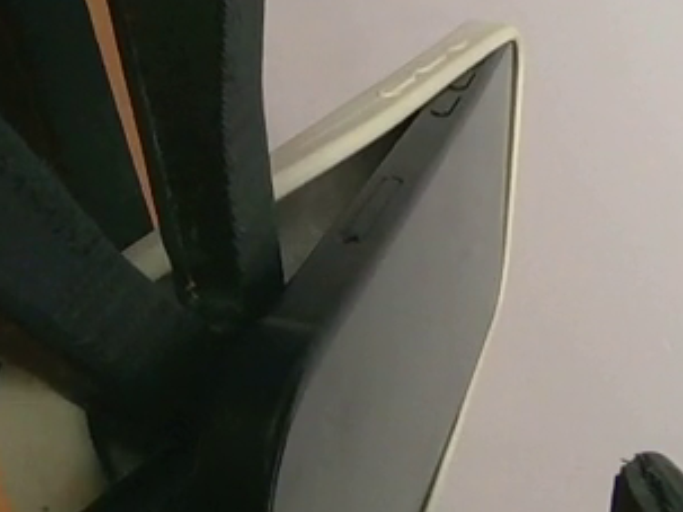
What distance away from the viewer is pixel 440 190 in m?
0.14

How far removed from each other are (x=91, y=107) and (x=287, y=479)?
4.9cm

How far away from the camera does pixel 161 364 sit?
0.09 meters

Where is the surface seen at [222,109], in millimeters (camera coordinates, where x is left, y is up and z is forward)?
(12, 15, 91)

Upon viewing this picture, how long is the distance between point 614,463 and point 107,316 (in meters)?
0.46

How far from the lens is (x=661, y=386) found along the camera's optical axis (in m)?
0.47

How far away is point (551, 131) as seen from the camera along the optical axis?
46.1 cm

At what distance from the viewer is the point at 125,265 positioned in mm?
77

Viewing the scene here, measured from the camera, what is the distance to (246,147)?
0.10m

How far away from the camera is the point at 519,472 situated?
0.52m

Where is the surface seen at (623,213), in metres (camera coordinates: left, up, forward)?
(-0.148, 0.022, 0.454)

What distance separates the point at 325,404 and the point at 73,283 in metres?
0.03

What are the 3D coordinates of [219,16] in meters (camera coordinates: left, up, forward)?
(0.012, 0.024, 0.087)

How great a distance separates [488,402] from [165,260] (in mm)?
438

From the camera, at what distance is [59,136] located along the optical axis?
4.08 inches

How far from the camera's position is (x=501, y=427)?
0.52m

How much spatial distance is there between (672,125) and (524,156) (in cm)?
8.0

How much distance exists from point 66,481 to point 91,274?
3.4 centimetres
